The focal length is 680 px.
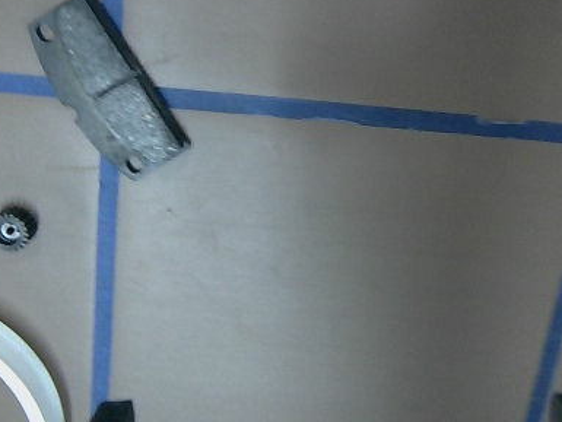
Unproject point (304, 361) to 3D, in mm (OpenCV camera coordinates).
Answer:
(13, 81, 372)

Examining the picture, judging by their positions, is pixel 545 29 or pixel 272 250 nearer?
pixel 545 29

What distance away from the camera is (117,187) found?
340 mm

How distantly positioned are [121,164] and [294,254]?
0.098 metres

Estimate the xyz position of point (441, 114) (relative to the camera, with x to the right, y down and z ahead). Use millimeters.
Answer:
(77, -46, 322)

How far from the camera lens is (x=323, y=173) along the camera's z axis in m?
0.334

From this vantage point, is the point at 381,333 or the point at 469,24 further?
the point at 381,333

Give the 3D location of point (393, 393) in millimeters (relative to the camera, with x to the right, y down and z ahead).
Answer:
(62, 100, 378)

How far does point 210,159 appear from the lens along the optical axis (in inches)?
13.13

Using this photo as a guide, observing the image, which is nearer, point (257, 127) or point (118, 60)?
point (118, 60)

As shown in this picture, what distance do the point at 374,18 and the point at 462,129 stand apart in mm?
69

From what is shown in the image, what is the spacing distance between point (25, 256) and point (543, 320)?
0.273 metres

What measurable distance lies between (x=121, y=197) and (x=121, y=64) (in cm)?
7.0

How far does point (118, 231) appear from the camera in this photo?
34.8cm

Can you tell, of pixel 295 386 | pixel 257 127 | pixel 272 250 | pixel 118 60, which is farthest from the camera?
pixel 295 386

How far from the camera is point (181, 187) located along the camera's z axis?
1.111 feet

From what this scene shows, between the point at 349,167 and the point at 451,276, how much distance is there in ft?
0.263

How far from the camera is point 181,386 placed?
38.0 centimetres

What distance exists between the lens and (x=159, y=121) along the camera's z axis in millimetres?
315

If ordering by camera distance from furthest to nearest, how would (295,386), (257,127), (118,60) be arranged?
(295,386) > (257,127) > (118,60)

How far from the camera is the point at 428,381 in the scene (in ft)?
1.229

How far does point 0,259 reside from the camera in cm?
35.6

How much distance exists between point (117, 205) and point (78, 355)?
9.2 cm
